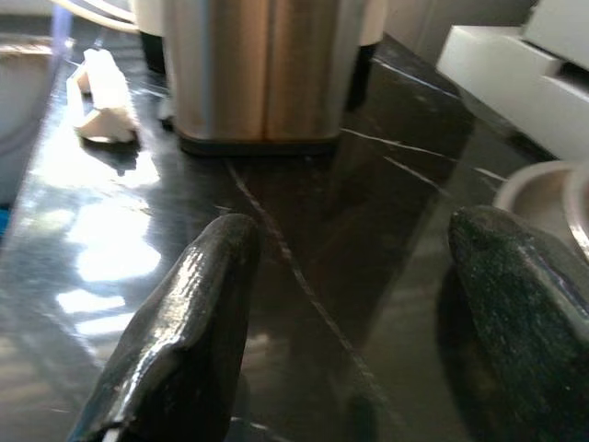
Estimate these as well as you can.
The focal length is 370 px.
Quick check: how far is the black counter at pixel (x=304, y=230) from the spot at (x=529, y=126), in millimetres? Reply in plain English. Going straight from the black counter at pixel (x=304, y=230) to the spot at (x=529, y=126) covers 268 millimetres.
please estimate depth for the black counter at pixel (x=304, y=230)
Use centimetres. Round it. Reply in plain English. Looking through the camera, the black counter at pixel (x=304, y=230) is about 20 centimetres away.
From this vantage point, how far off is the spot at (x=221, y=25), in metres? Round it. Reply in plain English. The estimated depth of the spot at (x=221, y=25) from the camera is 0.18 metres.
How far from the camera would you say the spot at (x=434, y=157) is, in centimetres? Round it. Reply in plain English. In camera coordinates, the spot at (x=434, y=157) has a depth of 27 centimetres.
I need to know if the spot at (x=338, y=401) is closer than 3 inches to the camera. no
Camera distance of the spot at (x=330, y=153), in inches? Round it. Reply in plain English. The spot at (x=330, y=153) lies at roughly 10 inches from the camera.
